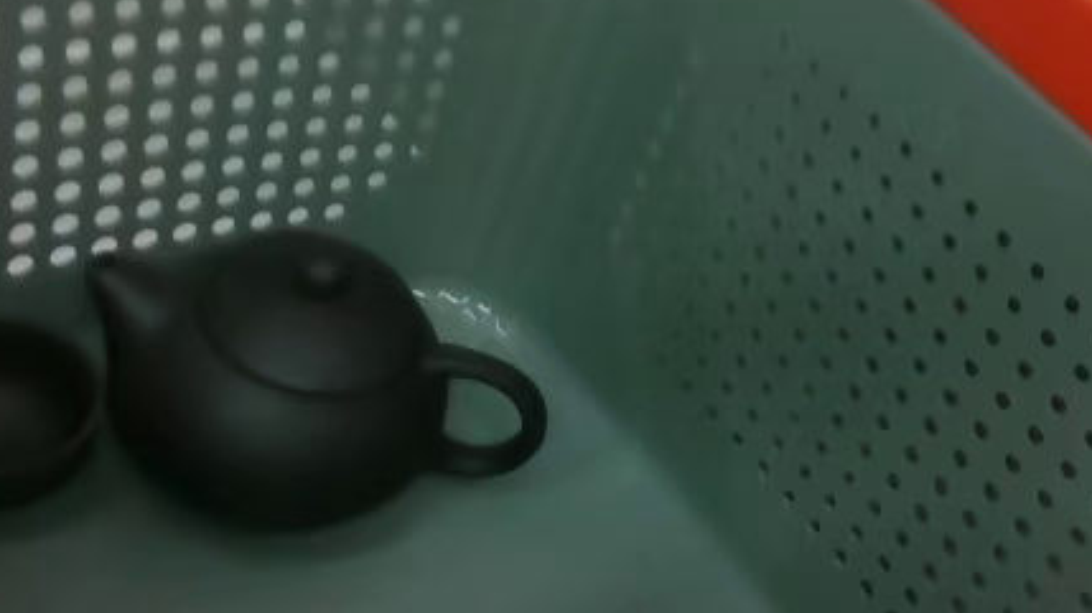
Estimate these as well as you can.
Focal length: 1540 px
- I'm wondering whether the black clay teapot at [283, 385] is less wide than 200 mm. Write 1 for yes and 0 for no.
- 1
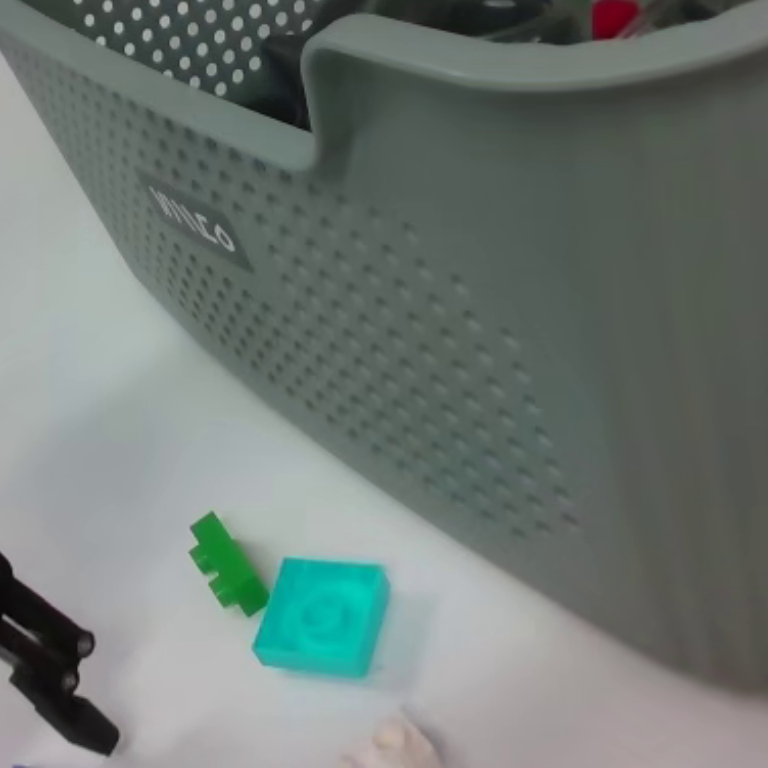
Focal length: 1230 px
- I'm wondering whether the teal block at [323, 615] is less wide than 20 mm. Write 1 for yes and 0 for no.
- 0
